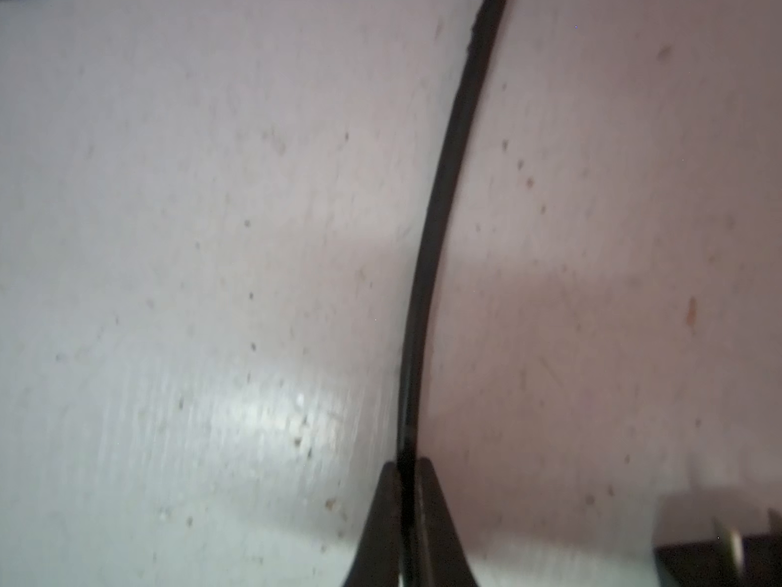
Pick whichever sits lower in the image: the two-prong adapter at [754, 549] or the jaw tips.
The two-prong adapter at [754, 549] is lower in the image.
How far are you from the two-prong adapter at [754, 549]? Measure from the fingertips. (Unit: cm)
Looks like 9.3 centimetres.
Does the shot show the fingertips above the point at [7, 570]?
Yes.
